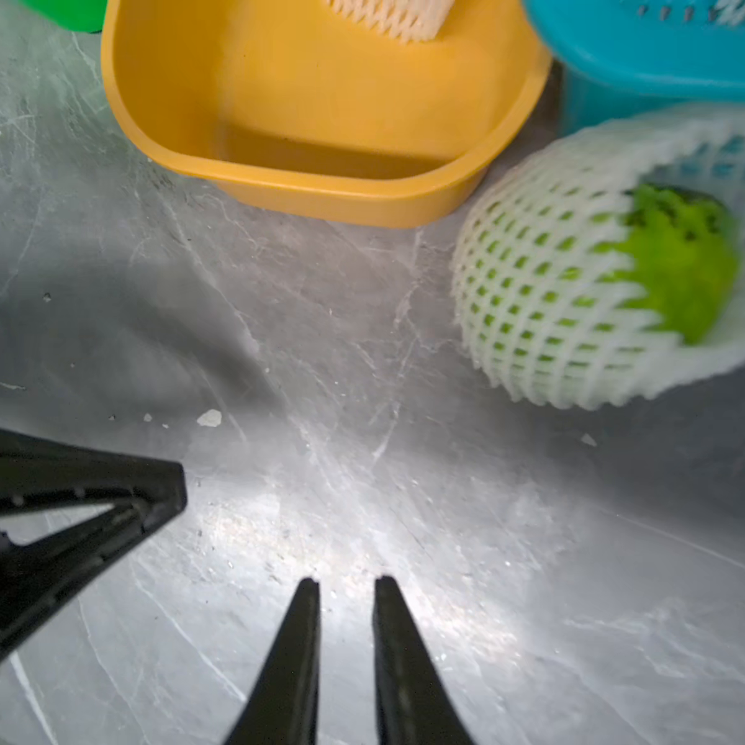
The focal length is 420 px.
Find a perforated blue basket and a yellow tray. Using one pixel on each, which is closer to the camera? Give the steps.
Perforated blue basket: at (645, 55), depth ≈ 9.7 cm
Yellow tray: at (334, 122), depth ≈ 20.5 cm
Comparison: 9.7 < 20.5
Closer to the camera: perforated blue basket
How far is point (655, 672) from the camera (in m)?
0.17
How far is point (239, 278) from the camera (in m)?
0.21
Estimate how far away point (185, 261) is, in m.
0.22
